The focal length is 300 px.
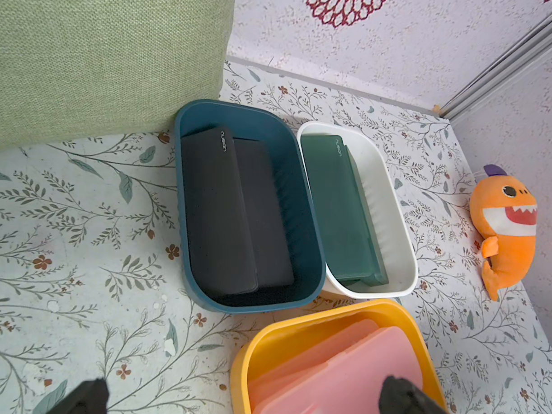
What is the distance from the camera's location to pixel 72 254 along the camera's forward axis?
0.289 m

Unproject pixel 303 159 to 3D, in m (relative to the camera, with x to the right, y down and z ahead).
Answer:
(0.033, -0.056, 0.402)

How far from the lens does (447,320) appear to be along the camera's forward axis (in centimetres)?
50.1

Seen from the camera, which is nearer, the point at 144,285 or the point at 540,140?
the point at 144,285

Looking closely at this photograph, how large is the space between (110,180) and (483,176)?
30.64 inches

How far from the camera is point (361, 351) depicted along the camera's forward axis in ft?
1.068

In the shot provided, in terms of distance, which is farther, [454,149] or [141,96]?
[454,149]

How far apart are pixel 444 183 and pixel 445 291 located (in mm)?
234

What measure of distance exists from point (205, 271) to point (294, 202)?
0.149 meters

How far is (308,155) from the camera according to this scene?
0.415 metres

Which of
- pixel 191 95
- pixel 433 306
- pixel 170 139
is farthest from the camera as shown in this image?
pixel 433 306

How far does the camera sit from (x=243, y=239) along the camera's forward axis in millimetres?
324

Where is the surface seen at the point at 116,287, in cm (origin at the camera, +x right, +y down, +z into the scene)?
(-16.4, 7.8, 29.6)

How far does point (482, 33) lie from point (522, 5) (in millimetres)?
65

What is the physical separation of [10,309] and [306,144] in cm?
36.4

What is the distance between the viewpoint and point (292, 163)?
41.2cm

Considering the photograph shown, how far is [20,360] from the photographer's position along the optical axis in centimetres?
23.7

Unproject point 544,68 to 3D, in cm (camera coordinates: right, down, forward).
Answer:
(57.5, -27.6, 71.7)

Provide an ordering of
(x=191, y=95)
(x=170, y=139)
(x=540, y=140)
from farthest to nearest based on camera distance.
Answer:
1. (x=540, y=140)
2. (x=170, y=139)
3. (x=191, y=95)

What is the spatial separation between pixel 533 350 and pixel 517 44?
591 mm

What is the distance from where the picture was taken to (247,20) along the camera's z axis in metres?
0.518

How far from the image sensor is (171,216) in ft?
1.171

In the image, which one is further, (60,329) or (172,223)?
(172,223)
